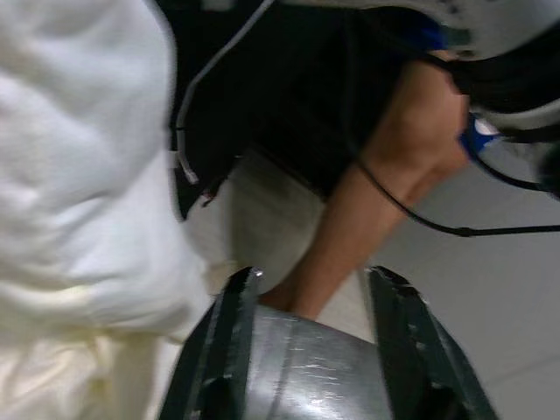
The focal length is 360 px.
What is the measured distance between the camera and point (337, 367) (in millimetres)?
225

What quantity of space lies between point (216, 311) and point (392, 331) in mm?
45

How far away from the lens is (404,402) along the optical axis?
0.262 ft

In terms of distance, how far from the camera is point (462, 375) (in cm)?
7.2

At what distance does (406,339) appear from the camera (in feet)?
0.27

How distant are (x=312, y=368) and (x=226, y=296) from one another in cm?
15.2

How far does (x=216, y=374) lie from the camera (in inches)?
2.70

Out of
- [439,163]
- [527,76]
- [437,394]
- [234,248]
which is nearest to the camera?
[437,394]

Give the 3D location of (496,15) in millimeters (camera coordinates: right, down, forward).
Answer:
(96, -87, 156)

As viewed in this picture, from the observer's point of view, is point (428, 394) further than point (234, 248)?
No

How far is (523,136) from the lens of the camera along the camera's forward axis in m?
0.19

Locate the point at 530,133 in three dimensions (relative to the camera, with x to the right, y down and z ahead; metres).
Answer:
(0.134, -0.041, 0.187)

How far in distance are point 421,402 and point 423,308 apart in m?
0.02

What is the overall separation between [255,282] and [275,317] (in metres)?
0.14

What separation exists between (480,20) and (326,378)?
209mm

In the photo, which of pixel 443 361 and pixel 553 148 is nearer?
pixel 443 361

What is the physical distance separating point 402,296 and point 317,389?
14.7 cm

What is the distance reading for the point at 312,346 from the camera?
0.23 metres

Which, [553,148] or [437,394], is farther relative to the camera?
[553,148]

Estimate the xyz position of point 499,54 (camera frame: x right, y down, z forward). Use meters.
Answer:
(0.101, -0.072, 0.163)

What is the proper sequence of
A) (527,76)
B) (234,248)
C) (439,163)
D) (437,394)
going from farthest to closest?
(234,248)
(439,163)
(527,76)
(437,394)

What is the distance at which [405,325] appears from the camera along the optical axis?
0.276 feet

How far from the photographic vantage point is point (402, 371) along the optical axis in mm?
82
